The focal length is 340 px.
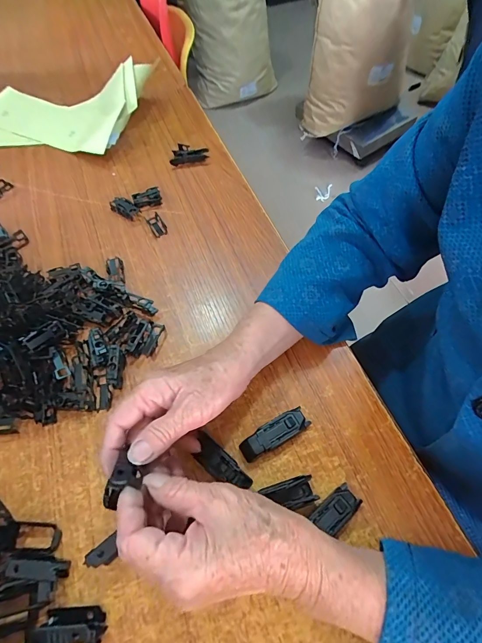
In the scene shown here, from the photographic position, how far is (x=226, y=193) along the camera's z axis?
494mm

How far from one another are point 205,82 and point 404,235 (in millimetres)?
1447

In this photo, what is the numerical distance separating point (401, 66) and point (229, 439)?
4.398 feet

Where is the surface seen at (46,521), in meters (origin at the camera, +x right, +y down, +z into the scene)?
(-0.170, 0.175, 0.301)

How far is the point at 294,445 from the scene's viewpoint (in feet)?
1.051

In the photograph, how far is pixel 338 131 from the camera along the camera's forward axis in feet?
4.121

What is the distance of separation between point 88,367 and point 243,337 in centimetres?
18.6

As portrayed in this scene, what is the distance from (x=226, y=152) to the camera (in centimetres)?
53.4

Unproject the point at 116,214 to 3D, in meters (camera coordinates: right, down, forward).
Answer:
(-0.177, -0.151, 0.488)

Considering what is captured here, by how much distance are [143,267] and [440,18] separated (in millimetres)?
1664

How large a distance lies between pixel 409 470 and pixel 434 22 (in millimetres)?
1750

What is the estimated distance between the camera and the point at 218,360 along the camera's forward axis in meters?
0.289

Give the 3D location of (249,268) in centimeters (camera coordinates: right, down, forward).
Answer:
(1.1, -6.6, 42.9)

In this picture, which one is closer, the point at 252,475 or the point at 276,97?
the point at 252,475

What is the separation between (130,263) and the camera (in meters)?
0.449

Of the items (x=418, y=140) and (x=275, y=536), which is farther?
(x=418, y=140)

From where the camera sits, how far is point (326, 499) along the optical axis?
0.288 meters

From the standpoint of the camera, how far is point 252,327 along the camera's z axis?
1.016ft

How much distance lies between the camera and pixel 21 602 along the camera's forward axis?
269 millimetres

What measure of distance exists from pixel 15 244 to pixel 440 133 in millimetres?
506

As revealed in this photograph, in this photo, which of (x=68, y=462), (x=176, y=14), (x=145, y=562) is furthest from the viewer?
(x=176, y=14)

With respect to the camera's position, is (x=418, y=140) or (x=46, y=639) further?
(x=418, y=140)

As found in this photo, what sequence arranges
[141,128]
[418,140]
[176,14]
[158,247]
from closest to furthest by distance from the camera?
1. [418,140]
2. [158,247]
3. [141,128]
4. [176,14]
